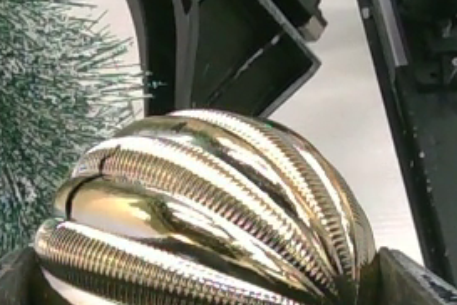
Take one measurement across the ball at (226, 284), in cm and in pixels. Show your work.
Physical span: about 6.6 cm
Edge pixels: (47, 284), (375, 284)
Span in the image = 375 - 47 = 328 px
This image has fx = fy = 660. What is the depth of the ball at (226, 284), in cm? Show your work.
Distance = focal length * physical span / span in the image = 660 * 6.6 / 328 = 13.3 cm
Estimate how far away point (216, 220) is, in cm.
12.3
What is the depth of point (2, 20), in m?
0.210
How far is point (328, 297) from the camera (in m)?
0.126
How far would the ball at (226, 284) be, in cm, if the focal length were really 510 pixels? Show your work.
Distance = focal length * physical span / span in the image = 510 * 6.6 / 328 = 10.3 cm
